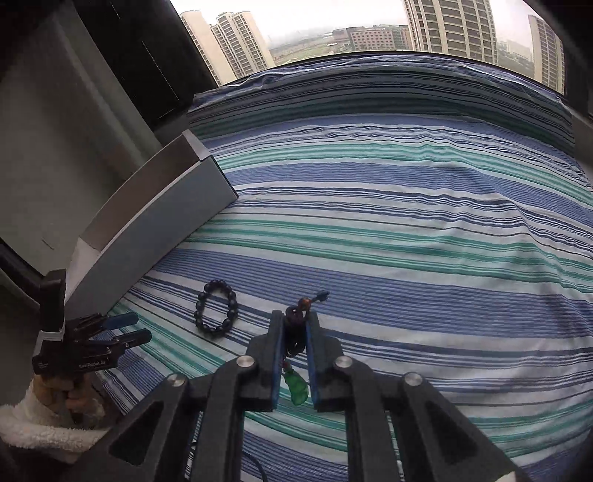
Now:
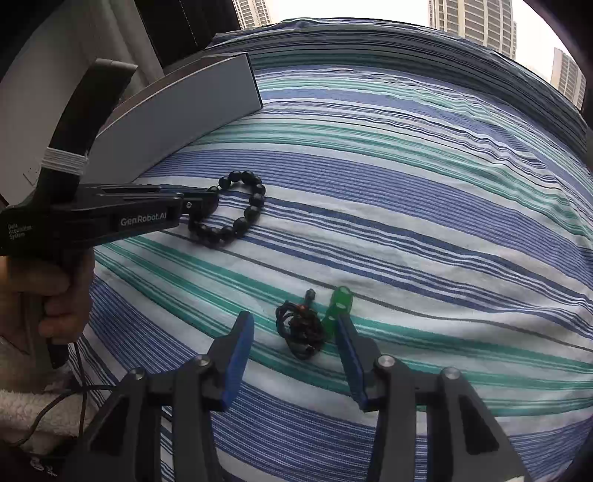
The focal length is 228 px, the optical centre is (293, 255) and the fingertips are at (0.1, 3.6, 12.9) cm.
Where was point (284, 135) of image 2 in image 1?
[254, 237]
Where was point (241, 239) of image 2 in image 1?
[227, 338]
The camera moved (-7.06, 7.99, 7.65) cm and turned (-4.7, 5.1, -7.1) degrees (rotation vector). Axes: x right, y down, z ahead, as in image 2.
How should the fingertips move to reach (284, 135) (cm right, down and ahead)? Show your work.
In image 1: (254, 237)
Lens distortion: too large to triangulate
Estimated depth ≈ 24.4 cm
Right of the camera ≈ -1.1 cm
Down from the camera ≈ -14.3 cm
Offset = (right, down, depth) − fingertips = (-1.1, -14.3, 24.4) − (0.1, 3.6, 12.9) = (-1.2, -17.9, 11.5) cm
Would closing now pinch that exact spot? no
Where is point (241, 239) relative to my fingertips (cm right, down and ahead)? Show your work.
In image 1: (227, 338)
Lens distortion: too large to triangulate
Estimated depth ≈ 17.5 cm
Right of the camera = (x − centre x) × depth ÷ focal length = (241 − 293) × 17.5 ÷ 228 = -4.0 cm
Down from the camera = (y − centre y) × depth ÷ focal length = (239 − 255) × 17.5 ÷ 228 = -1.2 cm
Offset = (right, down, depth) − fingertips = (-4.0, -1.2, 17.5) − (0.1, 3.6, 12.9) = (-4.1, -4.8, 4.6) cm
Would closing now pinch that exact spot? no
